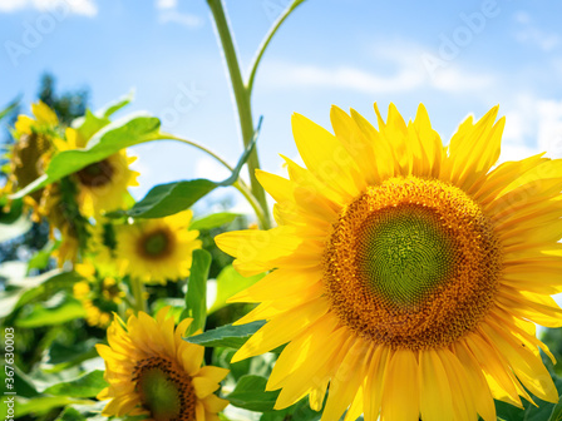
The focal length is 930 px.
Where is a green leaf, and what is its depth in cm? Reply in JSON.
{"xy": [98, 148], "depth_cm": 72.2}
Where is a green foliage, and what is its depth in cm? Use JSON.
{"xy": [183, 192], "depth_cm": 66.0}
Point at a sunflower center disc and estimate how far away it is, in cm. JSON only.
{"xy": [412, 263], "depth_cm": 58.3}
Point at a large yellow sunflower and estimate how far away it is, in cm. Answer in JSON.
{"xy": [412, 275], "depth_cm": 58.2}
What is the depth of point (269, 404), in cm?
59.8
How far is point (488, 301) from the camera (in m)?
0.571
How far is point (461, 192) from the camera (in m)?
0.577
